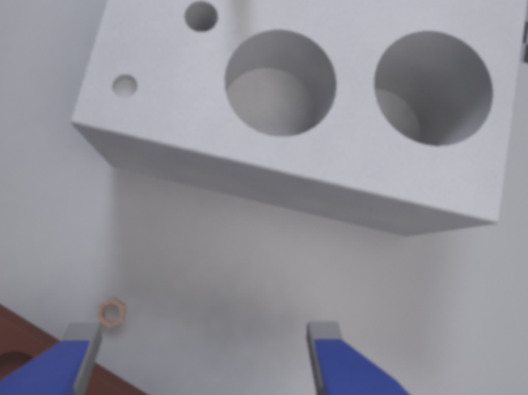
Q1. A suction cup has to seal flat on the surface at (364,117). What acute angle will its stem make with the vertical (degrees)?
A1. 0 degrees.

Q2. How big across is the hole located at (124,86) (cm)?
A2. 0.7 centimetres.

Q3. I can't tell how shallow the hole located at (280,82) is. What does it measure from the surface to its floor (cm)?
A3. 2.9 centimetres.

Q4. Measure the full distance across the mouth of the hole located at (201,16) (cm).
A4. 1.0 centimetres.

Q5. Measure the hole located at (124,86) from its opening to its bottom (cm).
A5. 0.4 centimetres.

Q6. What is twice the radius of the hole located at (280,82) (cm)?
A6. 3.3 centimetres.

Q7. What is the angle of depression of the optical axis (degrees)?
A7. 80 degrees.

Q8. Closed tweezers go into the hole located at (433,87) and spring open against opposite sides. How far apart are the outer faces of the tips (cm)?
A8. 3.5 centimetres.

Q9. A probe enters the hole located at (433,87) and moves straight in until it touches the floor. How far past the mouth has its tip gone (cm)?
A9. 4.9 centimetres.

